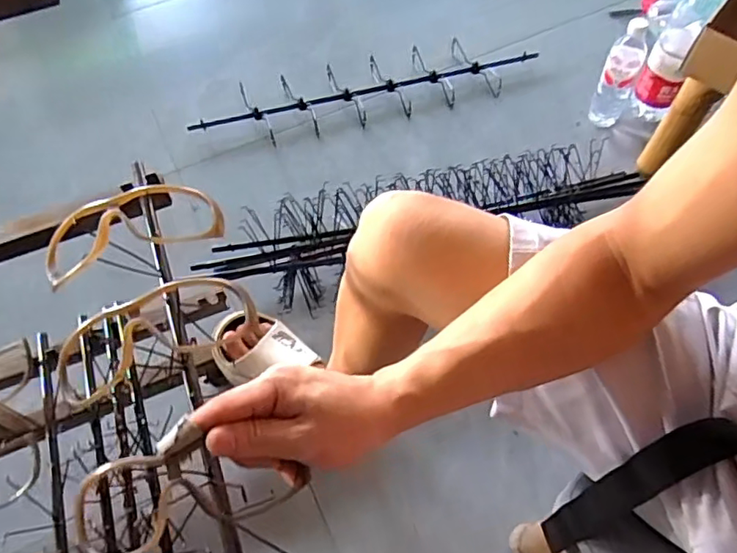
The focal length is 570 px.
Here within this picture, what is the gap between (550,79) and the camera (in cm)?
112.8

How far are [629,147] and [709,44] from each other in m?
0.27

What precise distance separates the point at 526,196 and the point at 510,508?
47.0 cm

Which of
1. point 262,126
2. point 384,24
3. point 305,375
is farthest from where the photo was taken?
point 384,24

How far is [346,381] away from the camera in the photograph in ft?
1.16

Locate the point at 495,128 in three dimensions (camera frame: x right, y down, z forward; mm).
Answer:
(239, -279, 1074)

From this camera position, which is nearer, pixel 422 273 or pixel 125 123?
pixel 422 273

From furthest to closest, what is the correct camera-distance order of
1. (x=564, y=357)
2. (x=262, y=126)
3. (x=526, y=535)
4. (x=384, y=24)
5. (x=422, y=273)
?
(x=384, y=24), (x=262, y=126), (x=526, y=535), (x=422, y=273), (x=564, y=357)

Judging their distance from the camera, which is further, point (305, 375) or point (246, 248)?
point (246, 248)

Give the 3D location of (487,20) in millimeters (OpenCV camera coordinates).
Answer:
(332, -716, 1593)

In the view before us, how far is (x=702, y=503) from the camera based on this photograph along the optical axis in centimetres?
41.2

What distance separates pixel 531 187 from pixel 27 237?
70.0cm

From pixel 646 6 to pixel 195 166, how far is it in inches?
38.05

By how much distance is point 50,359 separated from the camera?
66.0cm

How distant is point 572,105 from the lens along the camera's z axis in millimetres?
1092

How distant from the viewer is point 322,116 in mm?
1059

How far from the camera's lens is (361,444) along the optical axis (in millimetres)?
344

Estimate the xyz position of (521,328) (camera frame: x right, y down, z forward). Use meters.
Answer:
(0.099, 0.034, 0.370)

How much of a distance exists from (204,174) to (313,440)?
2.526 ft

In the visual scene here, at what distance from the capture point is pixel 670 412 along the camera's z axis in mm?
418

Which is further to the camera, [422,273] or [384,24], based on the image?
[384,24]

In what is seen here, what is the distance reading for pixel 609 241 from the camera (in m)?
0.38

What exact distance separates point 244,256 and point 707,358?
59.7 centimetres
